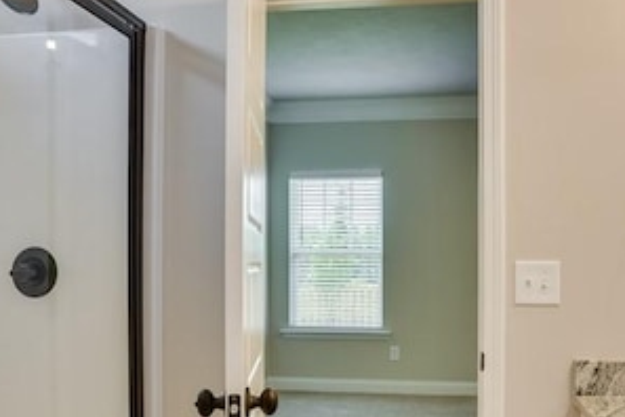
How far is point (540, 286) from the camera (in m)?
1.749
